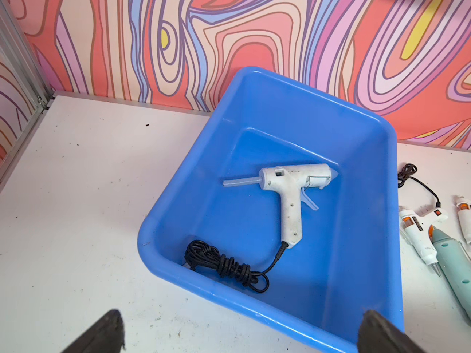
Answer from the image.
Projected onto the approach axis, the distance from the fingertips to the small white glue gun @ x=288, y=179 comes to 14 inches.
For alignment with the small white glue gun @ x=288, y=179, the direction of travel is right.
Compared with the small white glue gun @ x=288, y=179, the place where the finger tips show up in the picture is lower.
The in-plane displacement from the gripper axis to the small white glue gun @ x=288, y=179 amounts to 4 inches right and 4 inches down.
